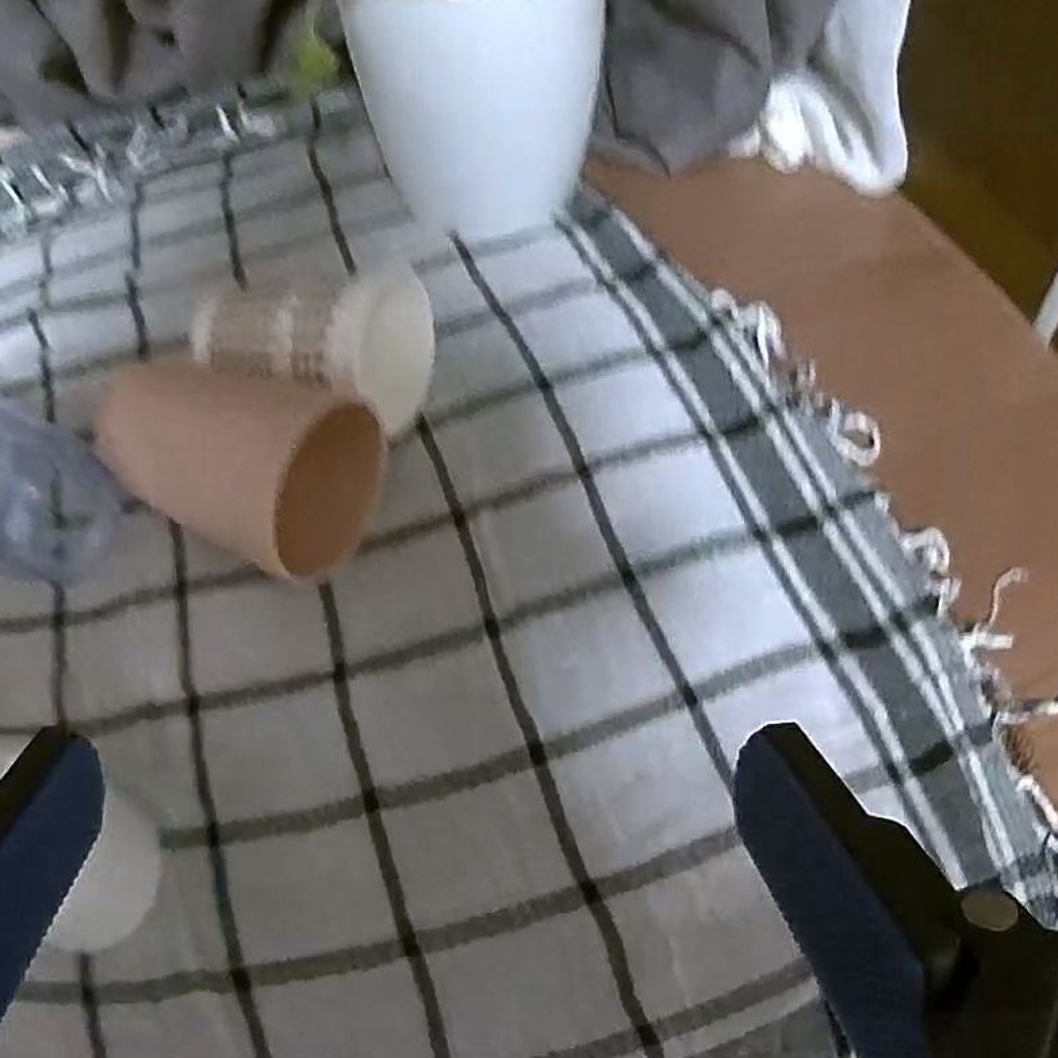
Input: For a person standing where the camera is and facing the same way, which hand, left or right, is nearer to the tan cup at column 265, row 466?
Output: Left.
Input: Which way should the white frosted cup at column 363, row 337 slide to get closer to the centre of the photo, right or left?
Output: Right.
